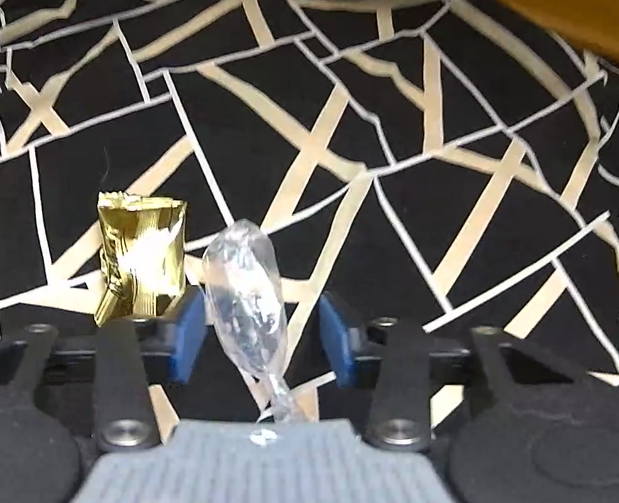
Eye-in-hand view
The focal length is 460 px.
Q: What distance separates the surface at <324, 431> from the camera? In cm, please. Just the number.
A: 6.3
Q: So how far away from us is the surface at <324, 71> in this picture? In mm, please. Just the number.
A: 240
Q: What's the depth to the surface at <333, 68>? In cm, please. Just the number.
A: 24.1
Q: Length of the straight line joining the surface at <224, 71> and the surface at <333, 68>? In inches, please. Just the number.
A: 2.3
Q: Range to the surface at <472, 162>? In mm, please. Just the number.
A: 221
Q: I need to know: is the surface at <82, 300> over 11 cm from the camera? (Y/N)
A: Y
